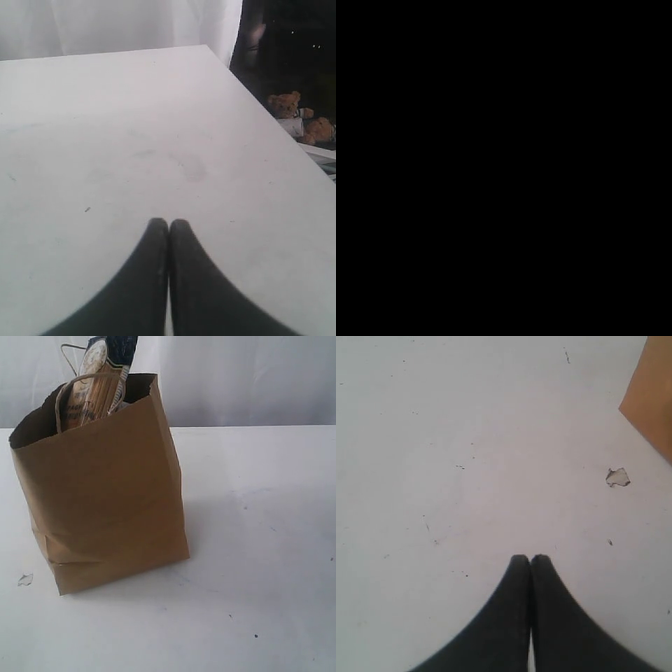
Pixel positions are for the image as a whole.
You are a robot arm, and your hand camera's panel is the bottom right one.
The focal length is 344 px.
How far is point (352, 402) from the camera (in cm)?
37.8
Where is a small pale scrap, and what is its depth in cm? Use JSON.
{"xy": [618, 478], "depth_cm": 30.0}
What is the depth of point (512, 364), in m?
0.433
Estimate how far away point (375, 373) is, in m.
0.419
